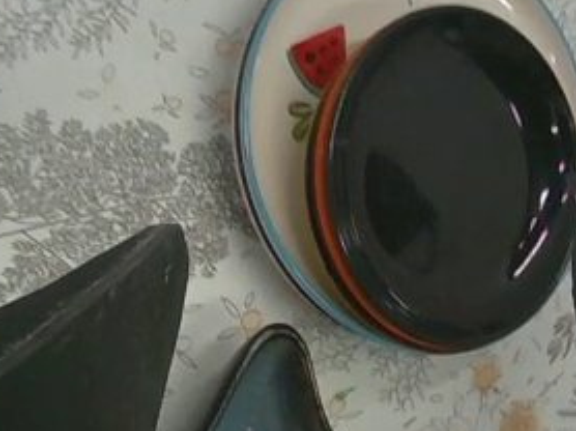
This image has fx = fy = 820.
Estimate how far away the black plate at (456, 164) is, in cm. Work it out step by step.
Physical span: about 14.8 cm
Opposite edges: (454, 7), (454, 349)
Apparent span = 349 - 7 = 342 px
Distance = focal length * physical span / apparent span = 820 * 14.8 / 342 = 35.5 cm
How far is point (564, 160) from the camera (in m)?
0.39
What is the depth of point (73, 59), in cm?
32.2
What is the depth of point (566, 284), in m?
0.46
